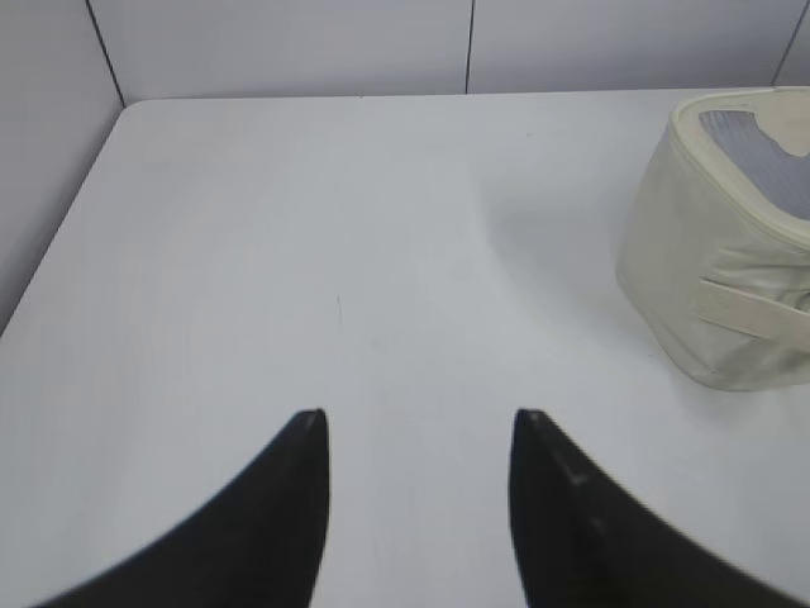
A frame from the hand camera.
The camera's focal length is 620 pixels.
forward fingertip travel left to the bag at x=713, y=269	25.1 cm.
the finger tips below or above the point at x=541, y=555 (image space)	Above.
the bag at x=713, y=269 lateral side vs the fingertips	Right.
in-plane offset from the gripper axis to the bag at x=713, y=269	Right: 17.9 cm, down: 5.3 cm.
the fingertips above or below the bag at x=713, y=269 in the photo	Below.
